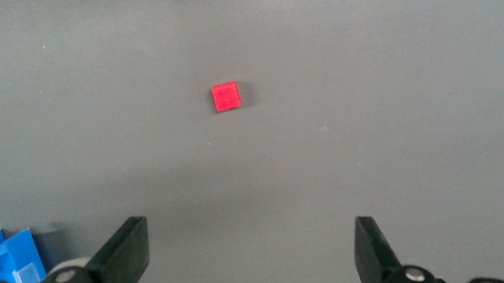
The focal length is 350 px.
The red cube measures 3.8 cm across.
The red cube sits 55.1 cm from the camera.
